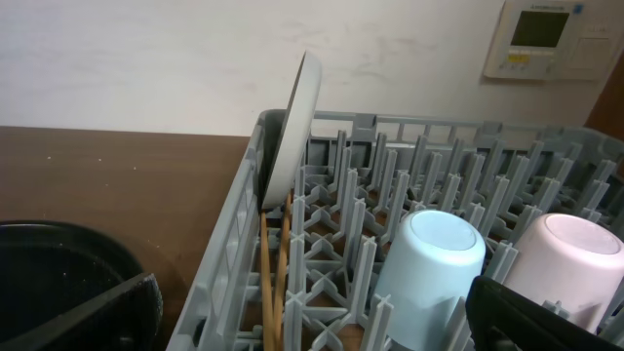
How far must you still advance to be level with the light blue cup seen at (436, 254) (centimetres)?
Still 9.2 cm.
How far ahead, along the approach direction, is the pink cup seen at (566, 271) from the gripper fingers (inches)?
Approx. 3.8 in.
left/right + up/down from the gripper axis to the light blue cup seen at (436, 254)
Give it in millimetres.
You'd move 81 mm right and 60 mm down.
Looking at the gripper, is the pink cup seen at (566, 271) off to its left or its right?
Right, no doubt.
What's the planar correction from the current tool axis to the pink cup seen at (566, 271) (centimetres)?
Go 17.5 cm right and 7.8 cm down.
